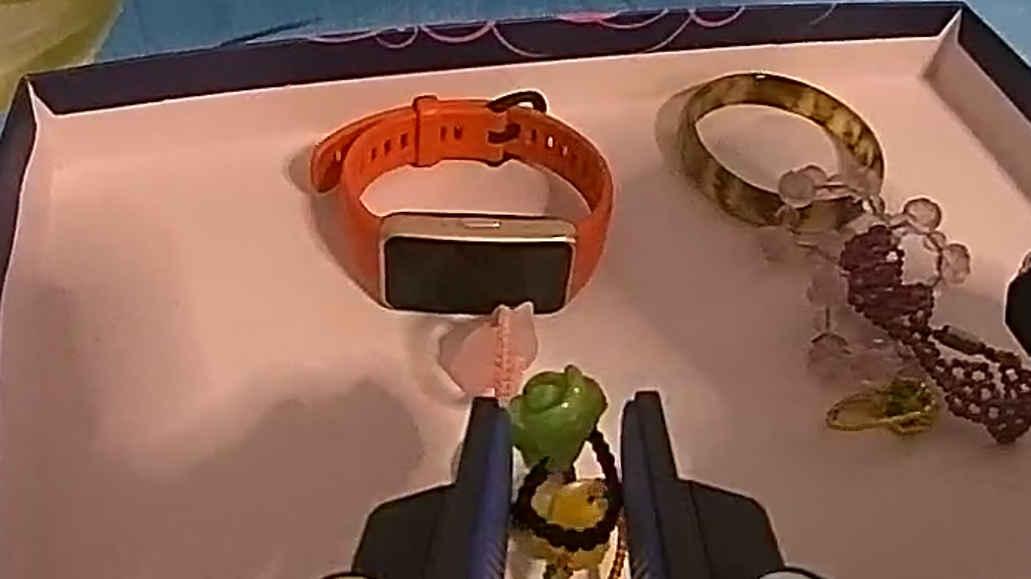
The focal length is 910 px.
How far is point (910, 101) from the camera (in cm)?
29.6
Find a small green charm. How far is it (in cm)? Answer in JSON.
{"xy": [556, 409], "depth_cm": 12.6}
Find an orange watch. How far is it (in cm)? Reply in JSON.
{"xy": [424, 261], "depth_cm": 19.7}
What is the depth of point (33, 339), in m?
0.179
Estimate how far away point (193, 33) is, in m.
0.288
